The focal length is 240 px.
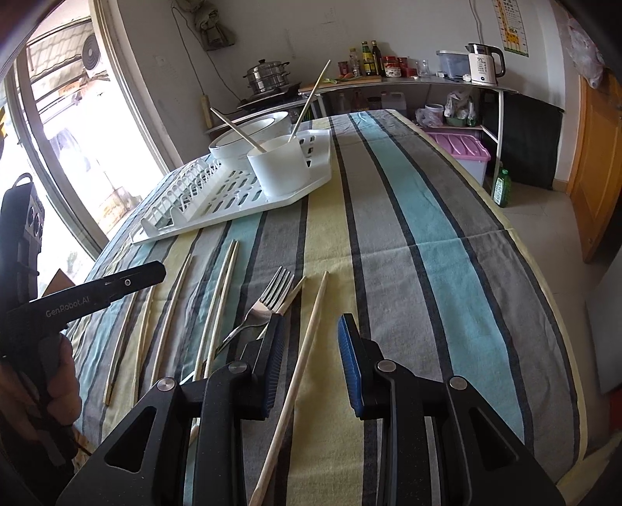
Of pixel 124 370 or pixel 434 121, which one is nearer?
pixel 124 370

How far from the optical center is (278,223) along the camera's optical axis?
271 mm

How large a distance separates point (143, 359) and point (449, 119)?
1.71 metres

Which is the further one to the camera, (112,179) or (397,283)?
(112,179)

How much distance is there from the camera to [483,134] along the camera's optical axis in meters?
1.09

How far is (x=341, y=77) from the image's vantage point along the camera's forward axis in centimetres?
105.8

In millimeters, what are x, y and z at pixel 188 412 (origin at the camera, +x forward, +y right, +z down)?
(60, -40, 50)

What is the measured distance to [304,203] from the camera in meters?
0.29

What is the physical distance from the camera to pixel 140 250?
34.5cm

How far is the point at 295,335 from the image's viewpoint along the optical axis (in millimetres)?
172

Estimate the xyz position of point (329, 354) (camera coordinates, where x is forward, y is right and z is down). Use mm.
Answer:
(154, 14, 63)

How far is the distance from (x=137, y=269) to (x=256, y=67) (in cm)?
146.3

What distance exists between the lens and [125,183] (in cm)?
239.1

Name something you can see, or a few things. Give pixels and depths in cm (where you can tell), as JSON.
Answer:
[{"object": "cup", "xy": [280, 167], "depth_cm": 26.8}, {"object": "green bottle", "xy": [502, 189], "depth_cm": 100.8}, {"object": "fork", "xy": [268, 308]}, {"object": "pink bin", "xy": [463, 150], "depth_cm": 102.7}]

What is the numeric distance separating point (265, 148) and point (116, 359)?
1.079 ft

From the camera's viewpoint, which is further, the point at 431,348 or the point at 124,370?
the point at 124,370

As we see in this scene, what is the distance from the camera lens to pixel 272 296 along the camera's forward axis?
0.20 meters

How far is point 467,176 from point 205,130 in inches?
59.02
